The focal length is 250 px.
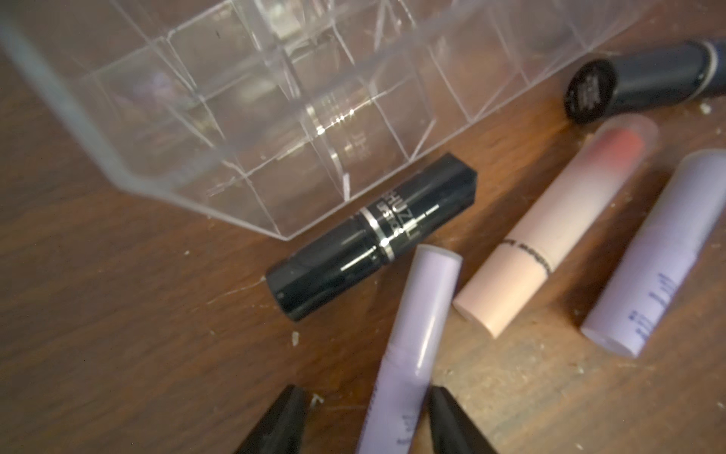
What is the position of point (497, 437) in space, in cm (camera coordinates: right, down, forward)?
(5.4, 7.1, 10.2)

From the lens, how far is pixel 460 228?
0.10m

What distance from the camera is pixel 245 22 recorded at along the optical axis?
0.337ft

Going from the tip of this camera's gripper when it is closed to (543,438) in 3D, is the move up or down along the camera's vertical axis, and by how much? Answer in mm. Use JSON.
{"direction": "down", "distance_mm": 22}

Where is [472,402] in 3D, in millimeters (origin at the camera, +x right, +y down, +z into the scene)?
(44, 58, 102)

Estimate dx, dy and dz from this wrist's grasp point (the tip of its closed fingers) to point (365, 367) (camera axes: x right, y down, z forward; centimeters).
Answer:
(0.1, -0.6, 0.5)

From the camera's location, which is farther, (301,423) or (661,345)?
(661,345)

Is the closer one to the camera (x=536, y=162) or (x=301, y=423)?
(x=301, y=423)

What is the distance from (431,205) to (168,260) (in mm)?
101

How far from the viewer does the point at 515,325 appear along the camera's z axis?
0.343 ft

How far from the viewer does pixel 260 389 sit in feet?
0.32

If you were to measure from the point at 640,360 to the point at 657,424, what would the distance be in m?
0.03

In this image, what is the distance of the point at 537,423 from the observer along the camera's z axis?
0.10 m

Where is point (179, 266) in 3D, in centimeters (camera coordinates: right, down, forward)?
(-7.1, 0.7, 9.8)

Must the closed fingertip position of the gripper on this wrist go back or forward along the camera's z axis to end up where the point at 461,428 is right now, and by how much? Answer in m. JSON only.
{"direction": "back", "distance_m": 0.026}

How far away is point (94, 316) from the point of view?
3.76 inches

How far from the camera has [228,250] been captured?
0.326 ft

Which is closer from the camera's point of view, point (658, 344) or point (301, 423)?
point (301, 423)

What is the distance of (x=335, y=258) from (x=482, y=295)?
0.05 meters

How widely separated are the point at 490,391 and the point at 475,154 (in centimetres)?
9.1

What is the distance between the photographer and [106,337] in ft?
0.31

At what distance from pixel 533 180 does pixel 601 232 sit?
1.41 inches

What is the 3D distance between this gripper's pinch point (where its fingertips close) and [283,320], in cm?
3.9

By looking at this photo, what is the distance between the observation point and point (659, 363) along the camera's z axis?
10.8 cm

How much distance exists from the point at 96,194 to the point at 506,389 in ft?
0.58
